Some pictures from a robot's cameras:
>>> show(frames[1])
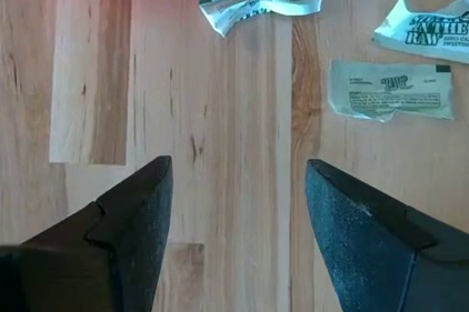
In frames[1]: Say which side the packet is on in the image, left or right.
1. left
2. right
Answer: 2. right
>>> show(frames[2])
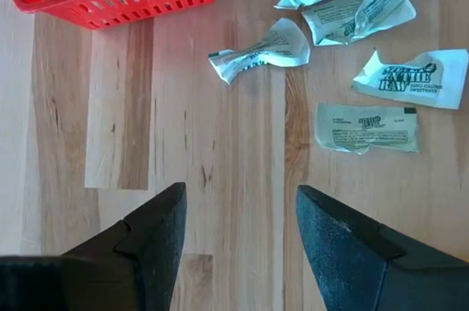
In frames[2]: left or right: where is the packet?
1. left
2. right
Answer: 2. right
